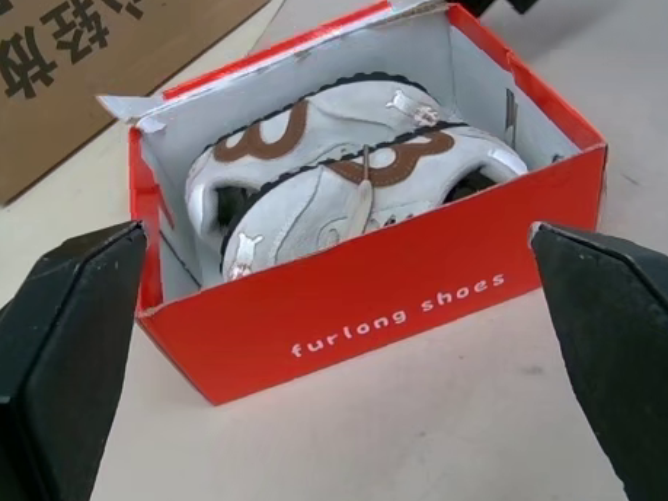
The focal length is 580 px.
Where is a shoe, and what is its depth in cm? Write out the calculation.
Position in the image: (325, 204)
Edge pixels: (226, 240), (501, 141)
Size in the image = sqrt((501 - 226)^2 + (240 - 141)^2) = 292 px
True size ≈ 13.5 cm
Distance from the camera = focal length * true size / size in the image = 580 * 13.5 / 292 = 26.8 cm
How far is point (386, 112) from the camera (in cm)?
29.1
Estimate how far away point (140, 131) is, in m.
0.325
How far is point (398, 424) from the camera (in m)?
0.237
